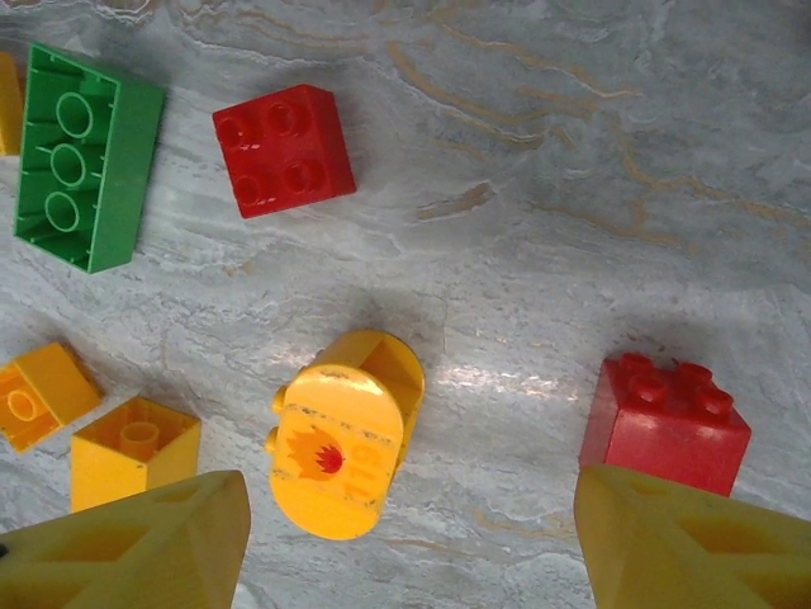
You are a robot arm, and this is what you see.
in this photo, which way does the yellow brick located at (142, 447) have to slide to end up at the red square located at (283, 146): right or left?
Right.
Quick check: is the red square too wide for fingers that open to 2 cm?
Yes.
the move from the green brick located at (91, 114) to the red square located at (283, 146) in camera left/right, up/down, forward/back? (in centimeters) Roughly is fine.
Right by 6 cm / down by 1 cm / back by 1 cm.
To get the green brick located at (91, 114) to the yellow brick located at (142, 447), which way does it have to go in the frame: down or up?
Down.
